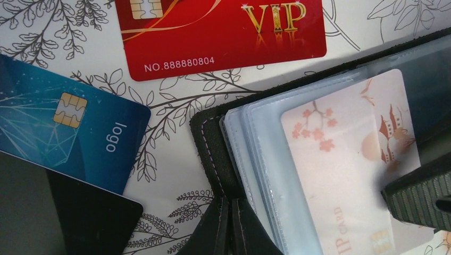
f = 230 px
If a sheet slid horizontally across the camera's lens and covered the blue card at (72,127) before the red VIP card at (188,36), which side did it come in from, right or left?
left

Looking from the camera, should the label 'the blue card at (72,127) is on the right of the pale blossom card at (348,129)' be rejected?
yes

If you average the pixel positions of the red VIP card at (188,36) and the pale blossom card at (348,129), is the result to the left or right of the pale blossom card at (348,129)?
left

